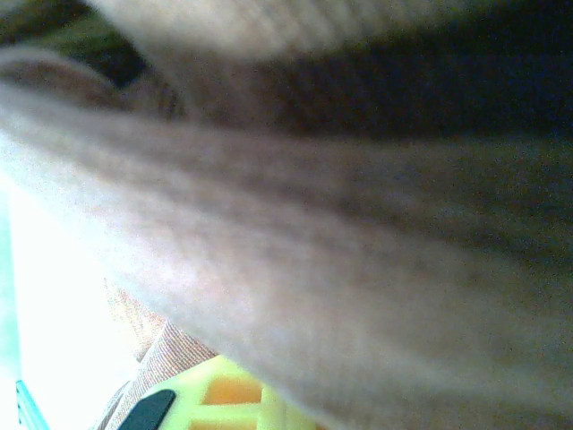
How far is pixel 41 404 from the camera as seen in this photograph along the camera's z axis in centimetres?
48.4

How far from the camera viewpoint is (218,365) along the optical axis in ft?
0.240

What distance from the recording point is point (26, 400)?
55.3 centimetres

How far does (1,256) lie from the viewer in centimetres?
58.9

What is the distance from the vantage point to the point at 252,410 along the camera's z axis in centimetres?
5.8
